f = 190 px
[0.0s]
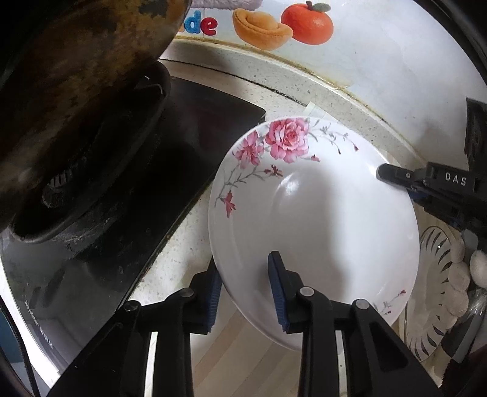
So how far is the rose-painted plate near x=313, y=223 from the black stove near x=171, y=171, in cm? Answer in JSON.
{"value_cm": 14.2}
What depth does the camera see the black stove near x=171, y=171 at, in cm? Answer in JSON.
{"value_cm": 16.8}
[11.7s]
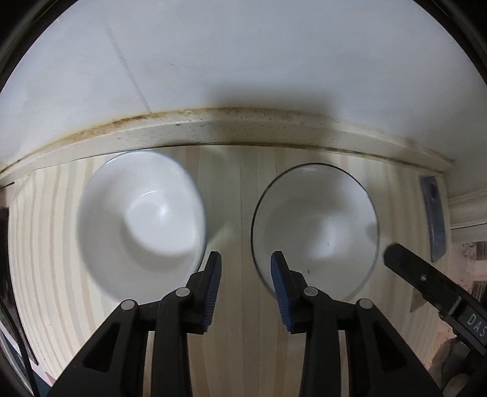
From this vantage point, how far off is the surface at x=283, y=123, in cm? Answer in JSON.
{"value_cm": 17.7}
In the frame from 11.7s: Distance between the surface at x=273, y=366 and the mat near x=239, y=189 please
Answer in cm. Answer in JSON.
{"value_cm": 22.3}
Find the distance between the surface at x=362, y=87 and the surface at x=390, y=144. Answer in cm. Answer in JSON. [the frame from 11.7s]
{"value_cm": 11.5}
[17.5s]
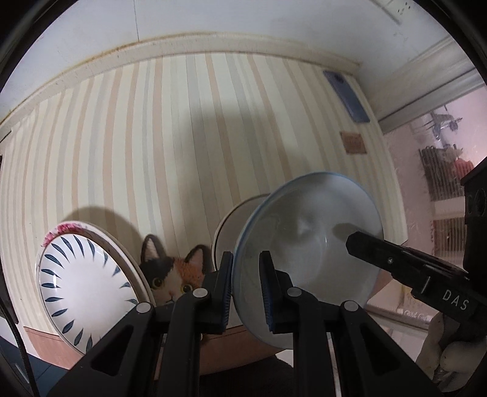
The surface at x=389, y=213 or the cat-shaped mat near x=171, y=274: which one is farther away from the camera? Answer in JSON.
{"value": "surface at x=389, y=213"}
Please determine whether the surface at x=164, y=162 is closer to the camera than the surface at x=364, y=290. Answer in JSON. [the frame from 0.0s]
{"value": false}
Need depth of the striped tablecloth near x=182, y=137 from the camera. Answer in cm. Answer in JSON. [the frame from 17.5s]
{"value_cm": 25.3}
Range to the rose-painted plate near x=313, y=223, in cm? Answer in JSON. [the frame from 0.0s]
{"value_cm": 15.7}
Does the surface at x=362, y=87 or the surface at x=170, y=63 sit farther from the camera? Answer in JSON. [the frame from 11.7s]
{"value": "surface at x=362, y=87"}
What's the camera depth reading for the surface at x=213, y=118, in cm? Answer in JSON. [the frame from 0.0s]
{"value_cm": 18.8}
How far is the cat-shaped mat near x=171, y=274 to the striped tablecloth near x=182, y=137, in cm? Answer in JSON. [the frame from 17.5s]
{"value_cm": 19.6}
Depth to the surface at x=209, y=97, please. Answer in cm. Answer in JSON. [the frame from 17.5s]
{"value_cm": 26.9}
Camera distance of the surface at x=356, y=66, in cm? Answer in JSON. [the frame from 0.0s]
{"value_cm": 15.2}
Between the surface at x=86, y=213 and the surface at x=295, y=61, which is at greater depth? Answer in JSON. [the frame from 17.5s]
{"value": "surface at x=295, y=61"}
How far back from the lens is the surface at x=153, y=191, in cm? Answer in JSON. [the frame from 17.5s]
{"value_cm": 23.5}
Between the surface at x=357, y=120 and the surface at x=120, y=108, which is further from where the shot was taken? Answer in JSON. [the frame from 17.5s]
{"value": "surface at x=357, y=120"}
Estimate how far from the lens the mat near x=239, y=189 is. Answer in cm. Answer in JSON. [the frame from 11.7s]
{"value_cm": 20.1}
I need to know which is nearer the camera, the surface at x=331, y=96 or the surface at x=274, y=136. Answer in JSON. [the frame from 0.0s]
{"value": "surface at x=274, y=136"}
